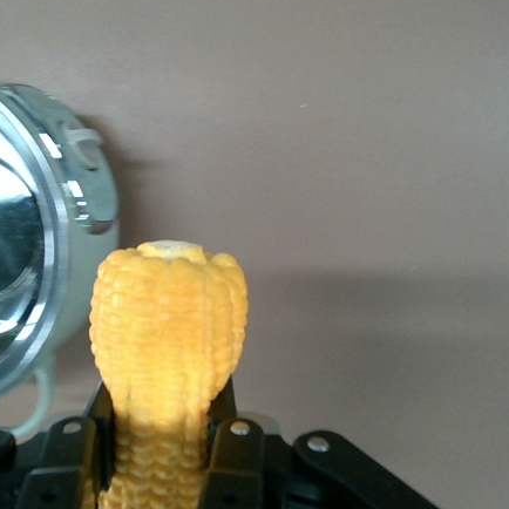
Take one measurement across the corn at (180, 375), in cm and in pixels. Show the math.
Real size ~ 3.9 cm
Edges: (100, 375), (230, 375)
Size in the image = 230 - 100 = 130 px
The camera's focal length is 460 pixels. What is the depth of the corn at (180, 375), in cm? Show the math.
Depth = focal length * real size / size in the image = 460 * 3.9 / 130 = 13.8 cm
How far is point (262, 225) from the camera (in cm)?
40.7
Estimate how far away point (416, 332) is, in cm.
40.8
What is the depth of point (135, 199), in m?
0.413
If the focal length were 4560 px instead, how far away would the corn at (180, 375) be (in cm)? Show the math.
Depth = focal length * real size / size in the image = 4560 * 3.9 / 130 = 136.8 cm
